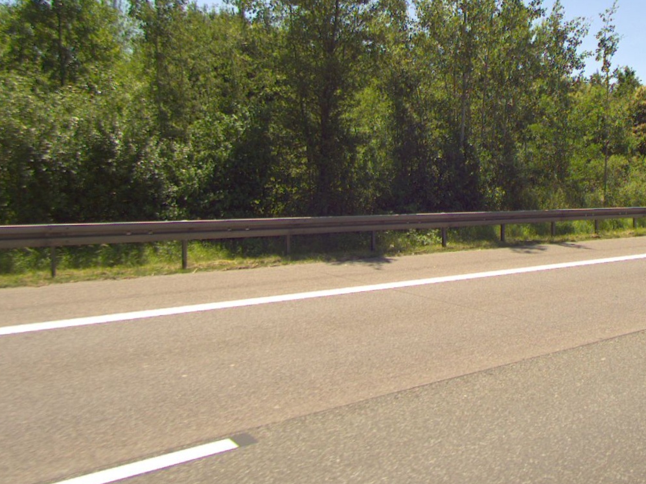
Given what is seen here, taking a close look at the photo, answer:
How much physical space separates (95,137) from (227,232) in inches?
138

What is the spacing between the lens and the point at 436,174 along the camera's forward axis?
18.3m

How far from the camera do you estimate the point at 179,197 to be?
49.6ft

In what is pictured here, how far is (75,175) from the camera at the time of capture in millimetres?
12929

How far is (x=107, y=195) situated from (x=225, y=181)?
2492mm

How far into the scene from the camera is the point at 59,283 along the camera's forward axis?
32.0 feet

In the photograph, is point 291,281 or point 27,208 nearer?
point 291,281

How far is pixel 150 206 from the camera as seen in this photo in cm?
1455

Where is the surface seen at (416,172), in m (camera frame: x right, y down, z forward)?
(2.82, -2.01, 19.14)

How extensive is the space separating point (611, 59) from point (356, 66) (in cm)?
1247

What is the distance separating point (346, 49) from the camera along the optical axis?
16280mm

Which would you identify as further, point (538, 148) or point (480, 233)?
point (538, 148)

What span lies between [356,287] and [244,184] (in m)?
6.74

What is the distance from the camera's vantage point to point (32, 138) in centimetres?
1244

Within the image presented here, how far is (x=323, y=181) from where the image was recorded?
644 inches

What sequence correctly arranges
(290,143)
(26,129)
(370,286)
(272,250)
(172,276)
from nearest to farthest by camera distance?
(370,286) < (172,276) < (26,129) < (272,250) < (290,143)

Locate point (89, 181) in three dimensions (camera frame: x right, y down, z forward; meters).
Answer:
(-4.66, -1.21, 13.81)

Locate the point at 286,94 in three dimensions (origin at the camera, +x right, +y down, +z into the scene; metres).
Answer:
(-0.88, -3.51, 15.87)

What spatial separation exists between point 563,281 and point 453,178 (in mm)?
9426

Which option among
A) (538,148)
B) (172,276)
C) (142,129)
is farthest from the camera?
(538,148)

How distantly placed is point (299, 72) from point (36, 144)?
5.78m

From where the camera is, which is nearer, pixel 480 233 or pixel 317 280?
pixel 317 280

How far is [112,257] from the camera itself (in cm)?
1268
